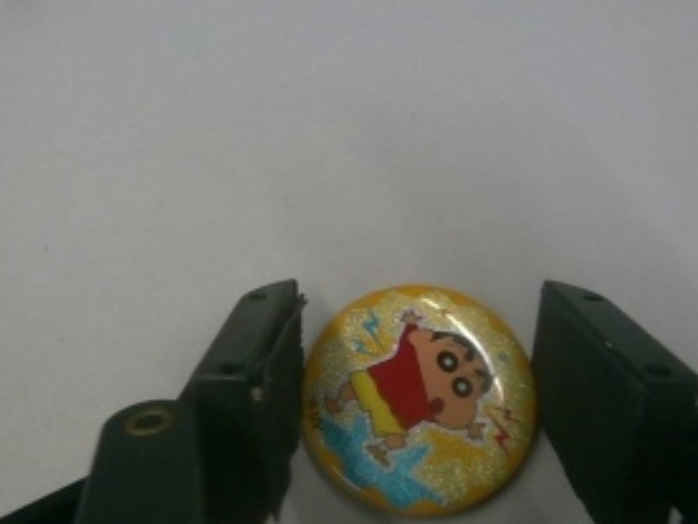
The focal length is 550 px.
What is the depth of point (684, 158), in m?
0.14
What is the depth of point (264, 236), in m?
0.13
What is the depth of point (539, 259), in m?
0.12
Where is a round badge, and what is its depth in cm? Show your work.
Location: (418, 373)
Opposite edges: (419, 287), (419, 515)
Size in pixels = 515 − 287 = 228 px
Real size ≈ 4.3 cm
Depth = focal length × real size / size in pixels = 550 × 4.3 / 228 = 10.4 cm
